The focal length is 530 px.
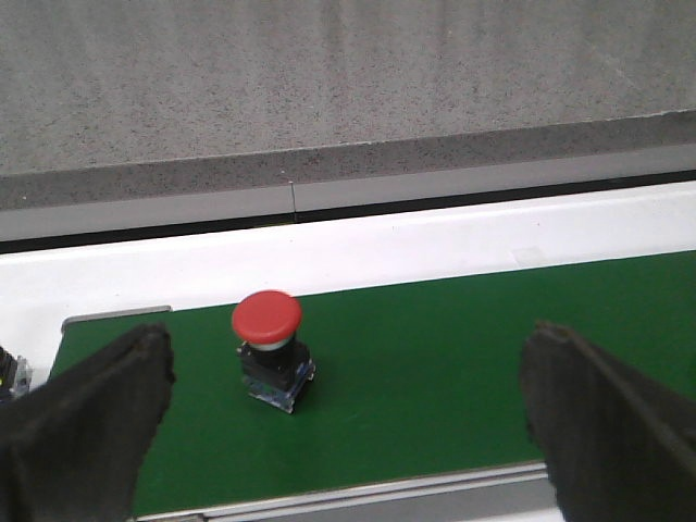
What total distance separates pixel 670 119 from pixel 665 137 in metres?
0.022

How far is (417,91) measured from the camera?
1.913 ft

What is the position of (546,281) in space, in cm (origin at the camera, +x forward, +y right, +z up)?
(40.4, 14.9, -3.3)

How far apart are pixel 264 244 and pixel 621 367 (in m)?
0.483

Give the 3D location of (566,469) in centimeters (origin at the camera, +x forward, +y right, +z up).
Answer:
(9.0, 3.6, -3.9)

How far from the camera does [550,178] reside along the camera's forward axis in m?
0.584

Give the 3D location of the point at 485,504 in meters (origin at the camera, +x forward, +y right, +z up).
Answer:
(0.353, 0.090, -0.175)

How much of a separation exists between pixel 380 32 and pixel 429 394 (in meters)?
0.528

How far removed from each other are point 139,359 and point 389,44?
652mm

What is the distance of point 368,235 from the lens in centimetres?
55.2

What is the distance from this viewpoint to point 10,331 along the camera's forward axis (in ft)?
1.551

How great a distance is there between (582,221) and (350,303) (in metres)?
0.298

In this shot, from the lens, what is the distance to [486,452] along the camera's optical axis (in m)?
0.308

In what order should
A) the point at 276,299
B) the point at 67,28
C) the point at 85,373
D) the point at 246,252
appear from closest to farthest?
the point at 85,373, the point at 276,299, the point at 246,252, the point at 67,28

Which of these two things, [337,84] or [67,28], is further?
[67,28]

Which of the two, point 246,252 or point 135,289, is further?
point 246,252

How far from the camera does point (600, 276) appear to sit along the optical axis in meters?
0.404

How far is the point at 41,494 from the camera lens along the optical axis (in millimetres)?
67

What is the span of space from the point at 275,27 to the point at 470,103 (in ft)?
1.055

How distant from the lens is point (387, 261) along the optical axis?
52.2 centimetres

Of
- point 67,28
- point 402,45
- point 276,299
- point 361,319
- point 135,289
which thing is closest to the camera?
point 276,299

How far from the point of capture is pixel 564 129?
1.724 ft

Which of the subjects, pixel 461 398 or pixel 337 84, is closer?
pixel 461 398
